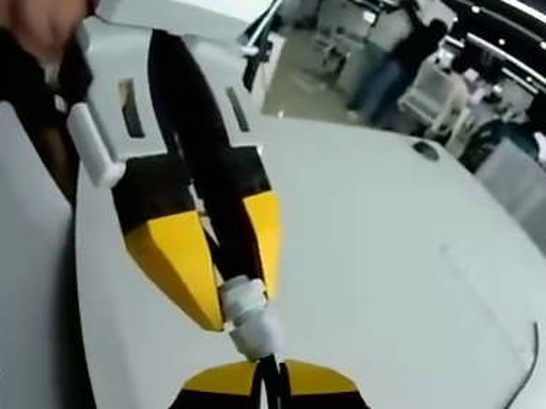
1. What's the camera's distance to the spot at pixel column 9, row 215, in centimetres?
It's 20.3 cm away.
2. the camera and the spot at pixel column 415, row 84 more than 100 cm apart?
yes
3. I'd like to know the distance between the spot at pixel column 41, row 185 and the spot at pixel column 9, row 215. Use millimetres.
Estimated: 70 mm.
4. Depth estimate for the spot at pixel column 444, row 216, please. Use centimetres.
About 62.3 cm.
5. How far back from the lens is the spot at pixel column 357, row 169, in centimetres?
About 64.0 cm.
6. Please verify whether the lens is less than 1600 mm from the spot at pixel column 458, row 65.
no
